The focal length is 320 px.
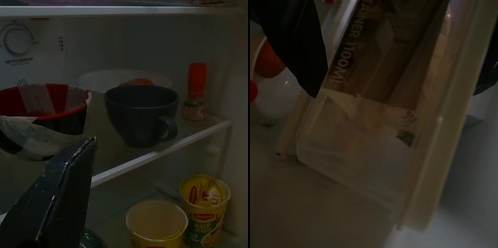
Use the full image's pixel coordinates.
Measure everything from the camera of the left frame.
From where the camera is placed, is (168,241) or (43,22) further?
(43,22)

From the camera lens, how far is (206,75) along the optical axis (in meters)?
0.466

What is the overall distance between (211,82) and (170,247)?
0.856ft

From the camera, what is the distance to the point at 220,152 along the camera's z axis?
517 millimetres

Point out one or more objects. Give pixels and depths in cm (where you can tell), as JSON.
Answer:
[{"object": "yellow paper cup", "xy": [155, 236]}, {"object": "noodle cup", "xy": [205, 207], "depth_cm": 46.4}]

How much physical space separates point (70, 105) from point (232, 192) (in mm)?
305

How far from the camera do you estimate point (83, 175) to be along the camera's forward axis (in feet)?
0.313

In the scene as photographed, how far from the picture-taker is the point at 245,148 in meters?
0.480

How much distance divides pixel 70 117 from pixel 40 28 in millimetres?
267

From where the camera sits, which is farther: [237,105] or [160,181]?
[160,181]

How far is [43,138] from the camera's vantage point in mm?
349

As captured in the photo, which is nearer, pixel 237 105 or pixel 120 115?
pixel 120 115

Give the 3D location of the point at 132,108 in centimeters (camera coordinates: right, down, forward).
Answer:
(1.0, -1.9, 36.9)

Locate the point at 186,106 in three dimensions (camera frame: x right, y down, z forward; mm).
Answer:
(98, -29, 483)

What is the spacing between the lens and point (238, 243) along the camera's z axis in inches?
20.53

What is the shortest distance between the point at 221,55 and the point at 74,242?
44.3cm

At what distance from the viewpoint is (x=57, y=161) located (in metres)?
0.090

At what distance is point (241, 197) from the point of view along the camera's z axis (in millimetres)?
507
